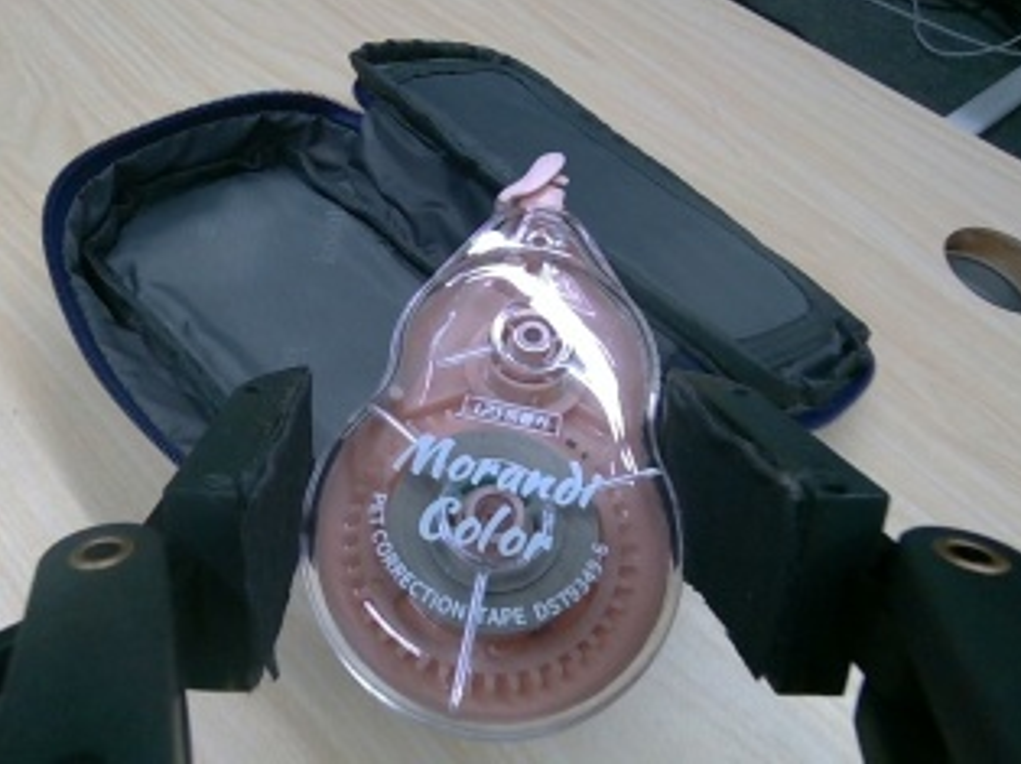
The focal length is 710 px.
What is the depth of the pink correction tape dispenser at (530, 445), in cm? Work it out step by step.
Actual size ≈ 4.3 cm
Endpoints: (319, 470), (652, 431)
Apparent size = √((652 - 319)² + (470 - 431)²) = 335 px
Distance from the camera = focal length × actual size / apparent size = 710 × 4.3 / 335 = 9.1 cm
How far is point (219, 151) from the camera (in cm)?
27.2
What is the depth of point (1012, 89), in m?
1.644
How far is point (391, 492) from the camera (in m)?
0.088
